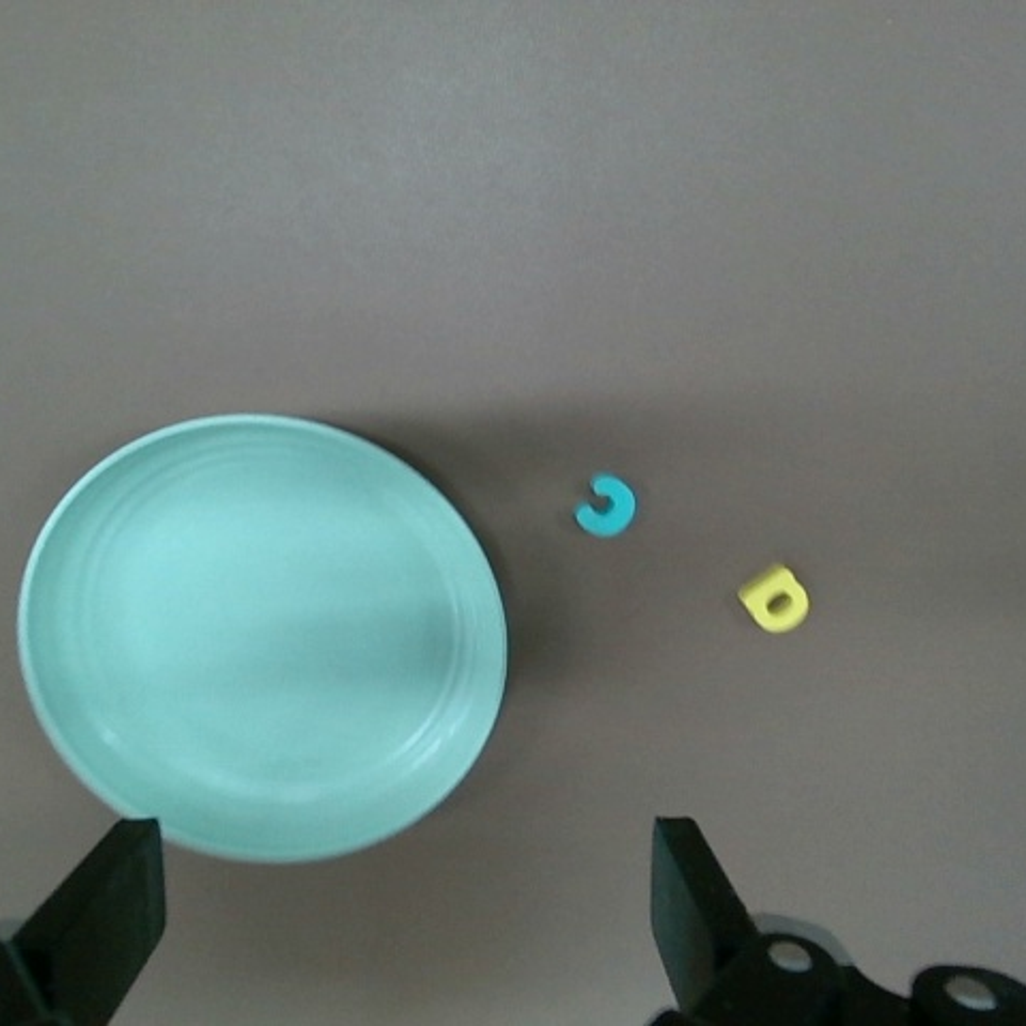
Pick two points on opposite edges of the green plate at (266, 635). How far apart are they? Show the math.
Physical size ≈ 19.7 cm
Edge pixels: (43, 527), (481, 746)
Size in the image = sqrt((481 - 43)^2 + (746 - 527)^2) = 490 px
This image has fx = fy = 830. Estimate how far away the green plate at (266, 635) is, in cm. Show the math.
Distance from the camera = focal length * physical size / size in the image = 830 * 19.7 / 490 = 33.4 cm
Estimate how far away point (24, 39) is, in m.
0.297
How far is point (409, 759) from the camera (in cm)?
36.7
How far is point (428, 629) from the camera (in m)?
0.358
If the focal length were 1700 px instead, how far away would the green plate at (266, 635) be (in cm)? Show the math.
Distance from the camera = focal length * physical size / size in the image = 1700 * 19.7 / 490 = 68.3 cm
